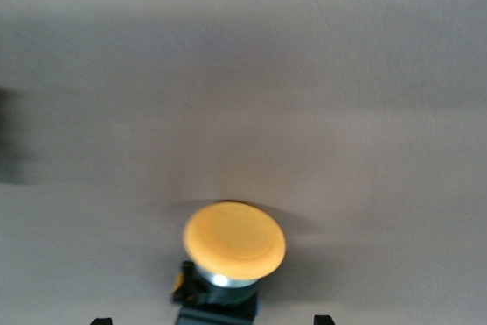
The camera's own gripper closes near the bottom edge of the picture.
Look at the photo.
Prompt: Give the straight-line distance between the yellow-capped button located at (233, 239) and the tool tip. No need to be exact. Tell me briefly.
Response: Roughly 60 mm.

